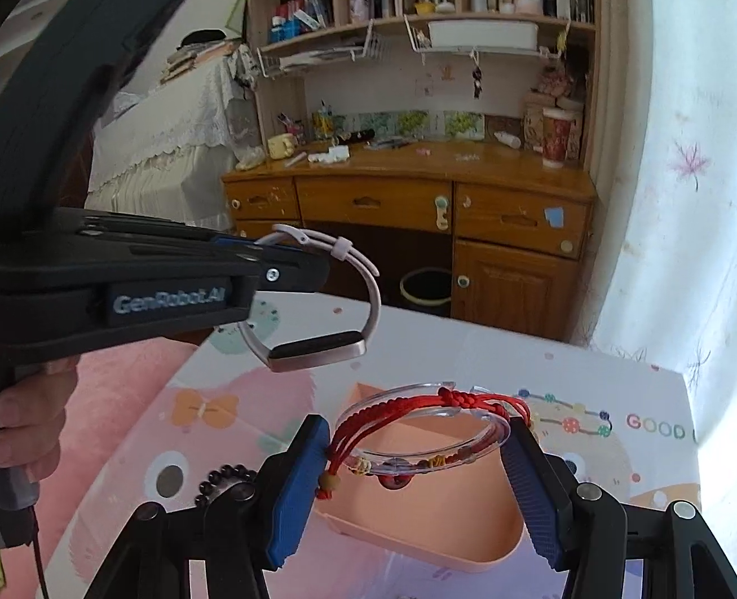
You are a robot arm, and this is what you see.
> What is the distance between the camera and point (444,356) in cm?
40.6
> Distance of point (444,80) from the lens in cm?
113.4
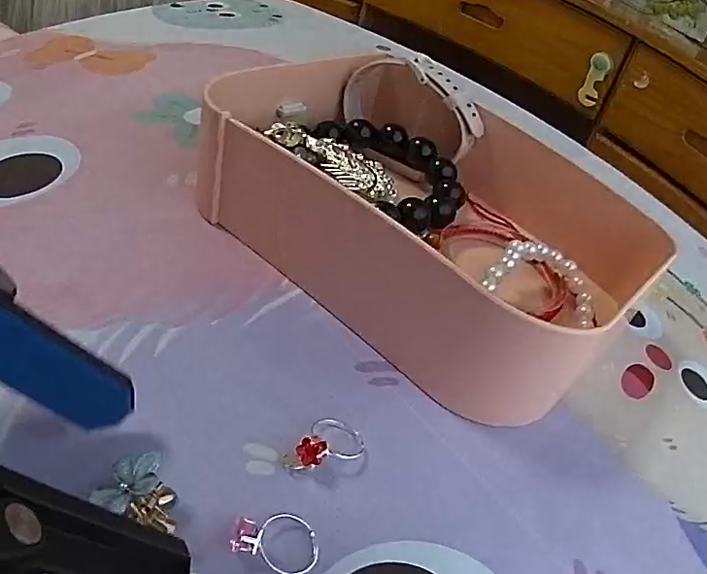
> What is the distance between the camera and point (434,455) in cm?
17.5
> Distance of point (125,343) from the lens in cm?
18.1
